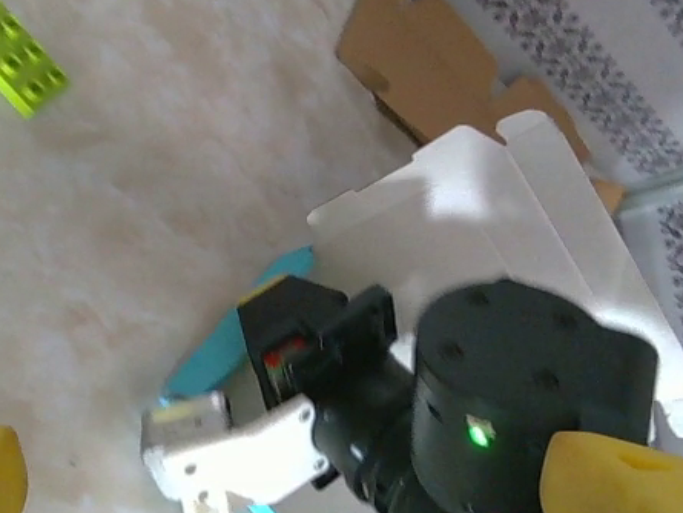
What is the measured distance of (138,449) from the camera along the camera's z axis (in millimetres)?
292

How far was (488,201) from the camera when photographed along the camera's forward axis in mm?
329

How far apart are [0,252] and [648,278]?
35.73 inches

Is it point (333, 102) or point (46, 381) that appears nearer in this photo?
point (46, 381)

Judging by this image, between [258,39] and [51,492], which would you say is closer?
[51,492]

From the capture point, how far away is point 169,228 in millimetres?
341

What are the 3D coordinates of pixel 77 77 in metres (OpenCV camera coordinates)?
(-0.147, -0.100, 0.321)

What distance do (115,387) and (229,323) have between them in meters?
0.073

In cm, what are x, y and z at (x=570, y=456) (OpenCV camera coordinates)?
(3.3, 2.9, 9.1)

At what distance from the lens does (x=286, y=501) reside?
0.350 metres

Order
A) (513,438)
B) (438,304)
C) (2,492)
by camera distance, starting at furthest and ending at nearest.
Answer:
(438,304) > (513,438) > (2,492)

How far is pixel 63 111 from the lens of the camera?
1.017 feet

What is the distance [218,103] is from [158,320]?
15.8cm

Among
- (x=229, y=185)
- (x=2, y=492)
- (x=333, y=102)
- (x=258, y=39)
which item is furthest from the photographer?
(x=333, y=102)

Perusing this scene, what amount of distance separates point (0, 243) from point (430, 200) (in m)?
0.221

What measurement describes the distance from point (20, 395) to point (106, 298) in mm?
64

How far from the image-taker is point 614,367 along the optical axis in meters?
0.176

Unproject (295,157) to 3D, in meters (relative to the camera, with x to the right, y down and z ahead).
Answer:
(-0.034, -0.072, 0.439)

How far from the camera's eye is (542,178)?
32.9cm

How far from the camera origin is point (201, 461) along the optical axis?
258 mm

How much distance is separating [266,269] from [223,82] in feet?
0.436

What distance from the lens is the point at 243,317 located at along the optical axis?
0.304 meters

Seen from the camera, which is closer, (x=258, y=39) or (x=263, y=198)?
(x=263, y=198)
